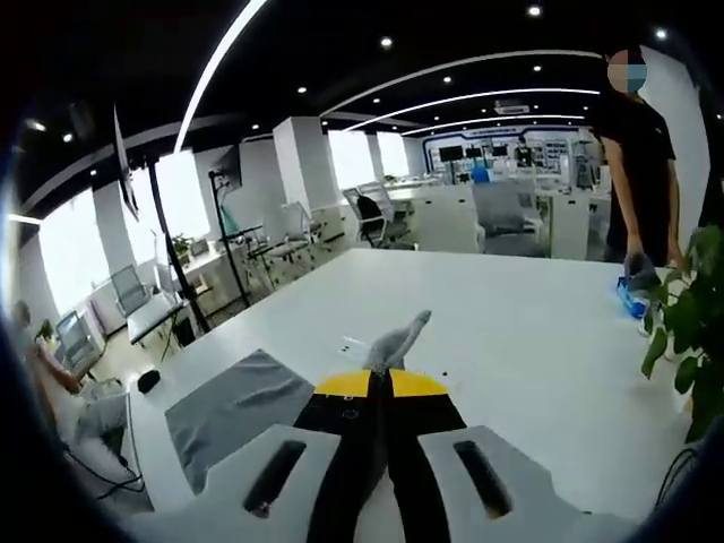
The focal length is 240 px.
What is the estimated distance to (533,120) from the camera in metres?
4.49

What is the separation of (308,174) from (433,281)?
3.99 m

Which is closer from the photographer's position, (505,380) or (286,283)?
(505,380)

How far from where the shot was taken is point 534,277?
59.9cm

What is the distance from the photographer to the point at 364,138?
5.75 m

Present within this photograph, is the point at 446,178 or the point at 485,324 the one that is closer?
the point at 485,324

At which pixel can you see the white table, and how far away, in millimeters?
(532,339), 392 millimeters

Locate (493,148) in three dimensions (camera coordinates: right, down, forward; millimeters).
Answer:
(2795, -2705, 4626)

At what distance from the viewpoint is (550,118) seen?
4.20m

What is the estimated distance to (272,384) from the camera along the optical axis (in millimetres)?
421

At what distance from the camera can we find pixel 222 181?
161.5cm

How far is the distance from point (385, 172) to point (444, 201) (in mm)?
3547

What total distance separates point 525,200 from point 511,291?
175.6 cm

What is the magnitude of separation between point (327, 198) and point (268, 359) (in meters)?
4.25

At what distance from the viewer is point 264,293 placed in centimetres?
274.3

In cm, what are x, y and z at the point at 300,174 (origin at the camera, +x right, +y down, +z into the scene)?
(-132.6, -161.2, 395.4)

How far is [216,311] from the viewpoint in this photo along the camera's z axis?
2553 mm

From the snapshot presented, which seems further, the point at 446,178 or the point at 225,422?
the point at 446,178
